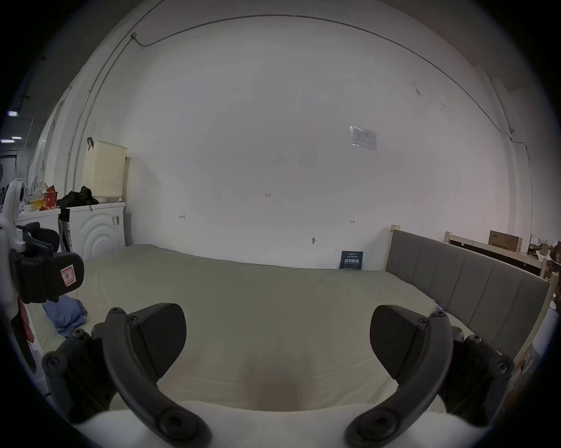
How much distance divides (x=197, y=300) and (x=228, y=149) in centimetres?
94.6

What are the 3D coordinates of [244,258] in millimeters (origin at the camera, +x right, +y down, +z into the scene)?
(-253, 241, 1125)

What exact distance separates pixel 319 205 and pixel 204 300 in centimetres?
87.4

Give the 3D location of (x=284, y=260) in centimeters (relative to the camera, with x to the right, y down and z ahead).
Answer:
(2.4, 24.6, 112.7)

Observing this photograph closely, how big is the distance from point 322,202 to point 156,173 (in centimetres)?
131.0

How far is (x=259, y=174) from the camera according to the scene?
106.1cm

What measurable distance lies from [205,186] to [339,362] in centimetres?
119.5

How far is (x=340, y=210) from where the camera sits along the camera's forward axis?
3.574ft

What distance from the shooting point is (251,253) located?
1.12m

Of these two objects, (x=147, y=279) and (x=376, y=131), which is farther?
(x=376, y=131)

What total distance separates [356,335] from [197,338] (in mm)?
500

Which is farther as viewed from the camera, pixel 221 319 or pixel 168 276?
pixel 168 276

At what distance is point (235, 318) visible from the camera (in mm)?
510

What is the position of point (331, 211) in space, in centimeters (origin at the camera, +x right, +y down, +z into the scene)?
(34.5, -8.7, 109.1)

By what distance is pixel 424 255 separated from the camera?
2.198 ft

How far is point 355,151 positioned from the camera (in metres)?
1.04

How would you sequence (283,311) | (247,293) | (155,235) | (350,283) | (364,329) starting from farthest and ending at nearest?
(155,235)
(350,283)
(247,293)
(283,311)
(364,329)

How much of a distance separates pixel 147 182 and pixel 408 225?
2191mm

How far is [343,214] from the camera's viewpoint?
109.3 centimetres

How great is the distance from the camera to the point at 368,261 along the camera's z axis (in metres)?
1.13

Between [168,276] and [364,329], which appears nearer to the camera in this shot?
[364,329]

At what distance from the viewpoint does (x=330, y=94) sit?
38.28 inches

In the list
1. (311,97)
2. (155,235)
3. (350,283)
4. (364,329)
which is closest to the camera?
(364,329)
